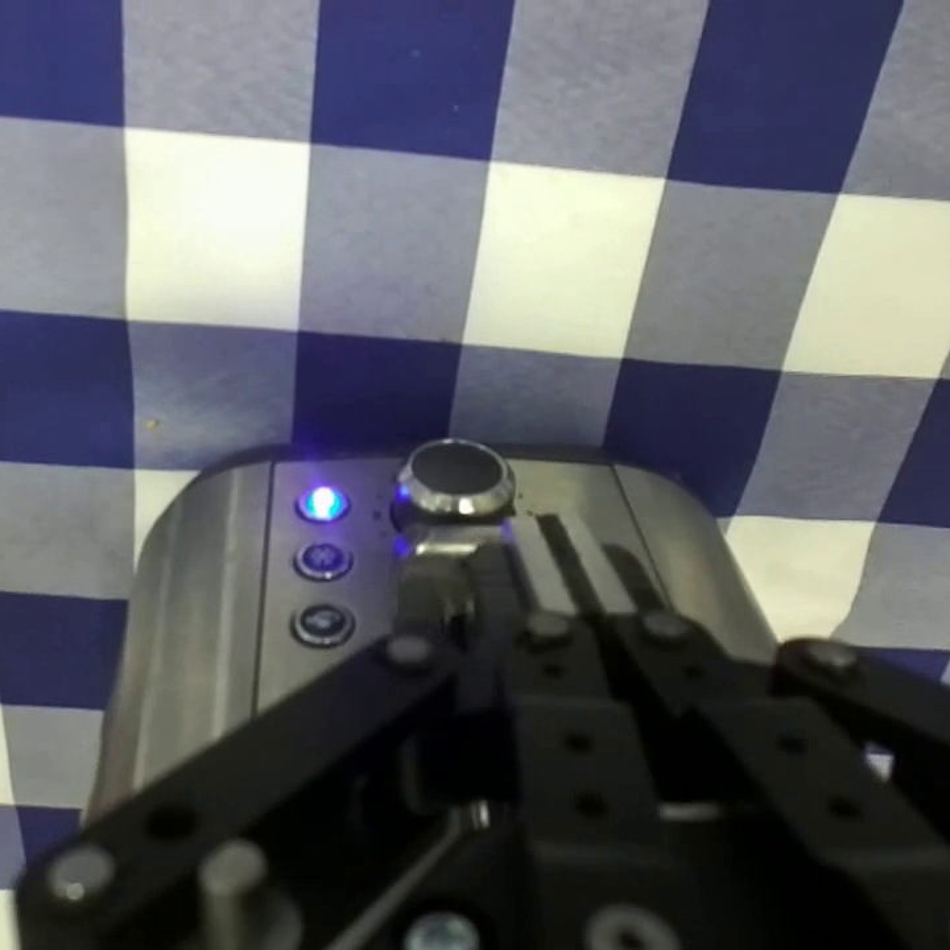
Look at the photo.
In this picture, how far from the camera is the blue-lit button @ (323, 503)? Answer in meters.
Estimated at 0.215m.
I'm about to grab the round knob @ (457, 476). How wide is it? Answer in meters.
About 0.024m across.
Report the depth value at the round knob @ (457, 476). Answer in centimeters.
Approximately 20.3cm.
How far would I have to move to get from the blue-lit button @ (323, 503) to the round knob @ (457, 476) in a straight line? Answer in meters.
Roughly 0.031m.
